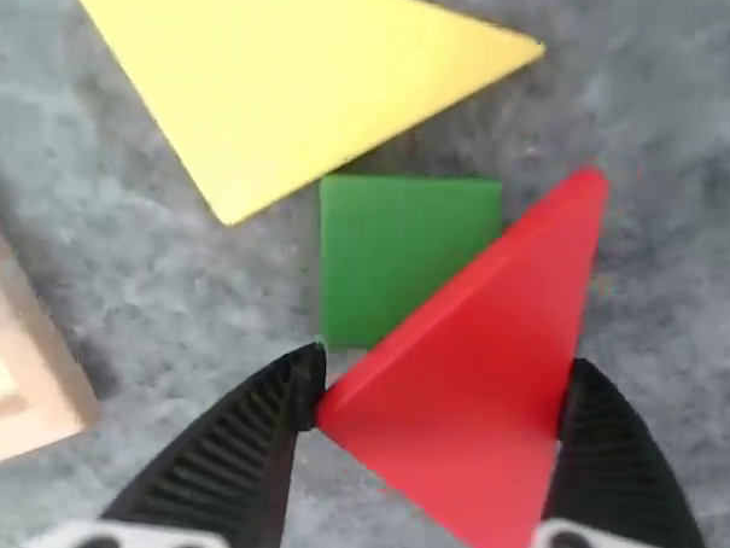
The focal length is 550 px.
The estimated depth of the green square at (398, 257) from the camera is 110 millimeters.
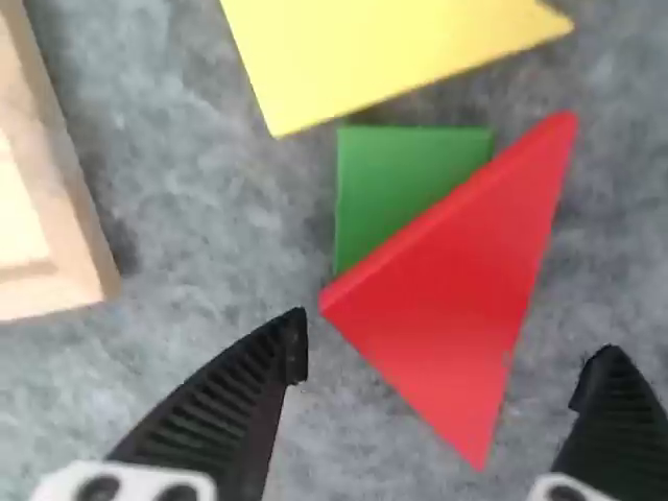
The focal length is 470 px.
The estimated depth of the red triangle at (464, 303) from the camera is 108 millimeters.
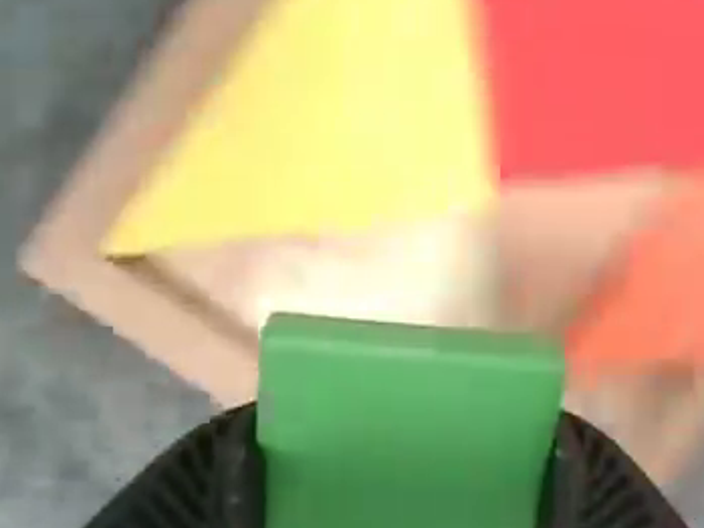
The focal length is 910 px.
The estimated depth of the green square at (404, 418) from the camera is 113 millimeters.
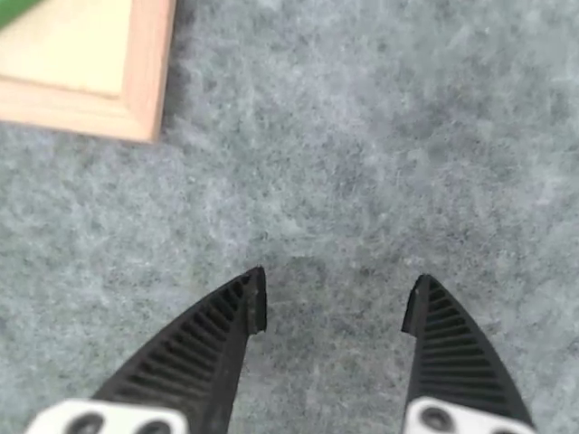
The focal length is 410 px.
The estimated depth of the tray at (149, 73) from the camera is 110 millimeters.
